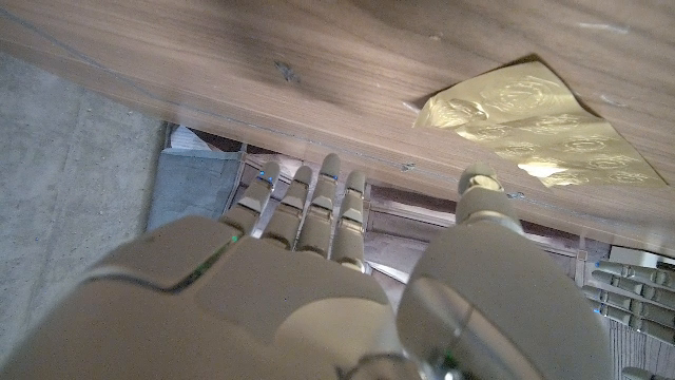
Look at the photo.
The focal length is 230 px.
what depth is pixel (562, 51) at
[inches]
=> 3.7
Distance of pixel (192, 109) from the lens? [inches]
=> 15.3
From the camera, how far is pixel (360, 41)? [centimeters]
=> 11.9
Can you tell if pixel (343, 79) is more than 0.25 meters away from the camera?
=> No.
